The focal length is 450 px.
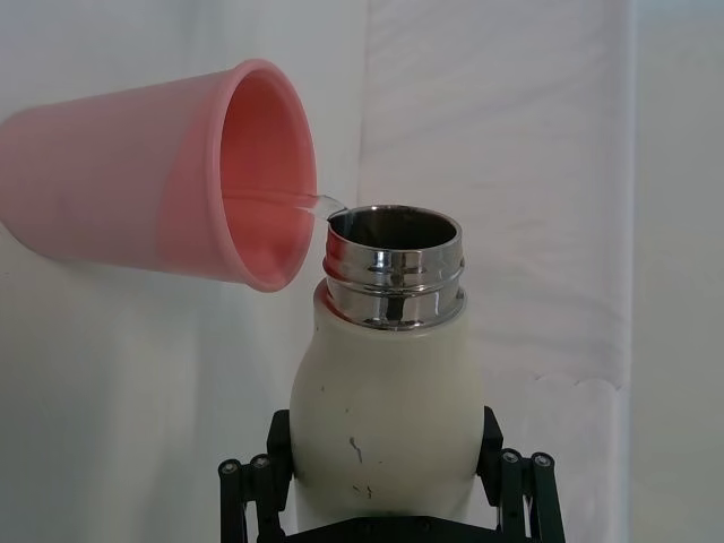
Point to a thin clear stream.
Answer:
(319, 204)

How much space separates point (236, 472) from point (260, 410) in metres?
0.166

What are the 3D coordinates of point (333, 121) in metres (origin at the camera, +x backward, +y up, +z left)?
(-0.434, 0.153, 0.032)

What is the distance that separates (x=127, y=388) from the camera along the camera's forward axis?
18.4cm

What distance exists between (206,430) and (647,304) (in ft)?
1.634

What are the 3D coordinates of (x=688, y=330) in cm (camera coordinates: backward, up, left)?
(-50.3, -6.0, -36.8)

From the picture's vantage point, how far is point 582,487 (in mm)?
440

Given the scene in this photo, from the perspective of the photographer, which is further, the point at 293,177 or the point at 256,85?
the point at 293,177

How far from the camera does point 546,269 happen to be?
462mm

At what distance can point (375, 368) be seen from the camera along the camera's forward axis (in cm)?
12.4

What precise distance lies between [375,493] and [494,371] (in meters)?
0.362

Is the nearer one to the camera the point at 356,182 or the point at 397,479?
the point at 397,479

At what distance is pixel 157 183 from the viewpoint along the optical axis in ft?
0.361

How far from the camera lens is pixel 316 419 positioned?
13.7 cm

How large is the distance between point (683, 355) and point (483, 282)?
252mm

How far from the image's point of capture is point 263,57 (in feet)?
0.954

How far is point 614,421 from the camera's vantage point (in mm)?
441

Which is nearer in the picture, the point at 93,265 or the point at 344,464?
the point at 344,464
